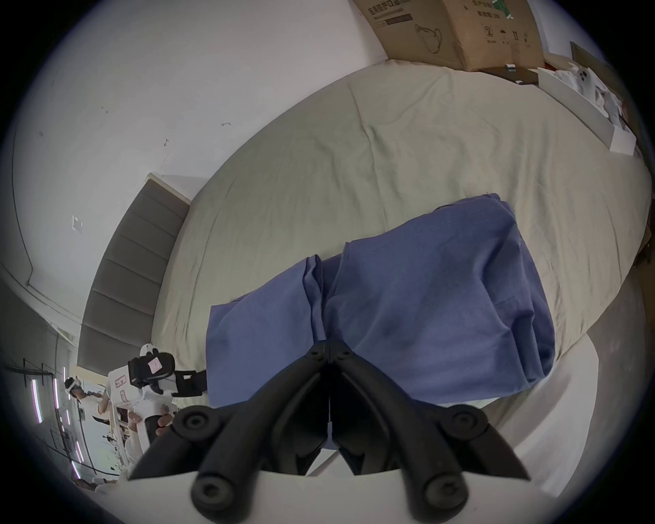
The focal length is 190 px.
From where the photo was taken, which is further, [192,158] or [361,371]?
[192,158]

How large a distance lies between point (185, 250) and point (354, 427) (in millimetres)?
816

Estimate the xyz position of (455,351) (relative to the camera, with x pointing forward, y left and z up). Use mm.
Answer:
(121, -102, -71)

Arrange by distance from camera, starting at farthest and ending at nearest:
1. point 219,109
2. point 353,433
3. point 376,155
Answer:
point 219,109
point 376,155
point 353,433

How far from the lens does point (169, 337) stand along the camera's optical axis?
432 mm

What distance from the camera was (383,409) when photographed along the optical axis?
50mm

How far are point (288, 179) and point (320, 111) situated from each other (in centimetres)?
35.9

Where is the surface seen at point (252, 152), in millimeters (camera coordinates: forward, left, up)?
(684, 312, 456)

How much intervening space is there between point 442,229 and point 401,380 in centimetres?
13.9

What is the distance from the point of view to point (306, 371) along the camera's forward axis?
0.240ft

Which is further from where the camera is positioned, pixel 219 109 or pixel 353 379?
pixel 219 109

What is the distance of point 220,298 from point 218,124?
1.014 meters

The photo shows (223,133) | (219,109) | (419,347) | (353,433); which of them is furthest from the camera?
(223,133)

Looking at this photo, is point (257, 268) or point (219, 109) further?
point (219, 109)

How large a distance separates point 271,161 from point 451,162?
0.473 metres

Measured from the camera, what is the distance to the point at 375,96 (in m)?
0.391

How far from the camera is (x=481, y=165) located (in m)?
0.178

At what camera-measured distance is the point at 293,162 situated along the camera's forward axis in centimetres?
41.7

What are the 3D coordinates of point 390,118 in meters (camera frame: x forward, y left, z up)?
(0.309, -0.128, 0.292)

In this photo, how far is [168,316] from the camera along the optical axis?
0.500 meters

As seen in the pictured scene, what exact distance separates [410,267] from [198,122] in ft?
4.063

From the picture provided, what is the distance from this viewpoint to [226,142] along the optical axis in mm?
877

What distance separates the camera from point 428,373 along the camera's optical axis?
127mm
